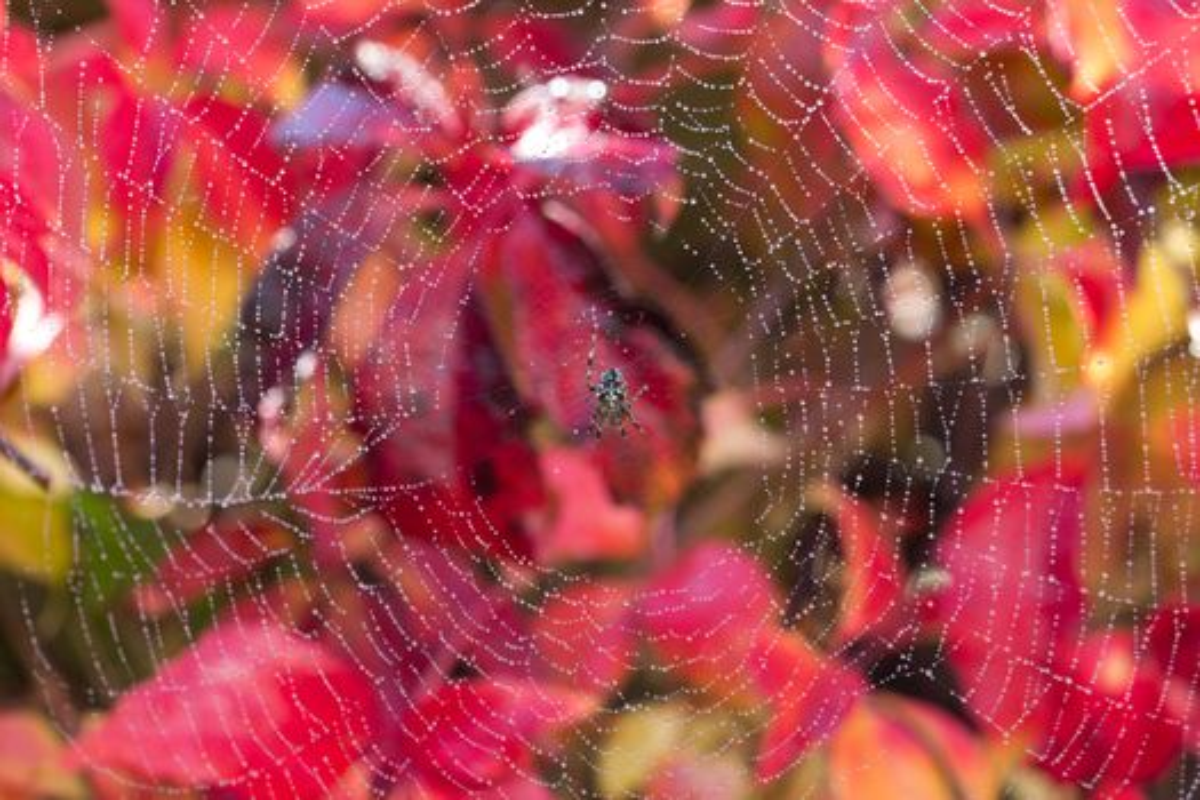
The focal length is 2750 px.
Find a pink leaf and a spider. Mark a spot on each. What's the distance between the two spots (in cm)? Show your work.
Pink leaf: pixel (1013, 593), depth ~ 62.4 cm
Spider: pixel (611, 401), depth ~ 62.5 cm
Difference across the image ~ 10.1 cm
Depth difference = 62.5 - 62.4 = 0.1 cm
Distance = sqrt(difference across the image**2 + depth difference**2) = sqrt(10.1**2 + 0.1**2) = 10.1 cm
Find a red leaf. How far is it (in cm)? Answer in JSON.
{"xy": [446, 419], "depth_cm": 61.7}
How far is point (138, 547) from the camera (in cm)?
66.2
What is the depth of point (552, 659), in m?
0.64
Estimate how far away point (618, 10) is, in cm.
63.1
